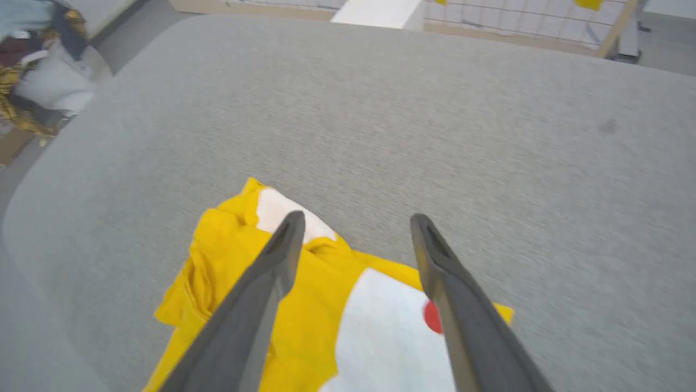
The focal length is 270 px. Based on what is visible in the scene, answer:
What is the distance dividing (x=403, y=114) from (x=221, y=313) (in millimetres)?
234

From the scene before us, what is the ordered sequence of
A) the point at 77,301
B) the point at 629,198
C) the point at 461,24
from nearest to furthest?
1. the point at 629,198
2. the point at 77,301
3. the point at 461,24

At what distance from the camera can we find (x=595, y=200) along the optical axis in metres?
0.190

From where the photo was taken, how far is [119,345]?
0.767 ft

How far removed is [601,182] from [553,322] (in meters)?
0.112

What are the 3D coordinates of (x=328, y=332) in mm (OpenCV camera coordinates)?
(-13, 83, 164)

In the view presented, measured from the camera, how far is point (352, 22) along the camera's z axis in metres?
0.706

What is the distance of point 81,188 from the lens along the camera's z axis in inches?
12.74

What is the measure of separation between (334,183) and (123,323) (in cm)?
23.3

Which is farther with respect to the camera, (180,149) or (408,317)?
(180,149)

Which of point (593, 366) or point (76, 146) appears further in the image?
point (76, 146)

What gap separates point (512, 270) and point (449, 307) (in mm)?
138

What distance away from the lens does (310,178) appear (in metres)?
0.242

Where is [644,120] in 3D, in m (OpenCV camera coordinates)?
(0.246, -0.063, 0.214)

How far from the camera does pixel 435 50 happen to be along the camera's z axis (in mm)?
294

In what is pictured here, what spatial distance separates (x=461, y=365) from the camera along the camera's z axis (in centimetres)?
6.2

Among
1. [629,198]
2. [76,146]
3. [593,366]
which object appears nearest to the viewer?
[593,366]

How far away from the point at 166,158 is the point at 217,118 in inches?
2.86

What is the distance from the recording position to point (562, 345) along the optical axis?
158 mm

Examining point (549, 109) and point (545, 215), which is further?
point (549, 109)

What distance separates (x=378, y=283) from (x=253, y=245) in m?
0.097

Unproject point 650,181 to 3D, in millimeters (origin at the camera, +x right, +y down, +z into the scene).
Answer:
(221, -11, 190)

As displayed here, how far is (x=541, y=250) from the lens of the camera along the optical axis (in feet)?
0.596
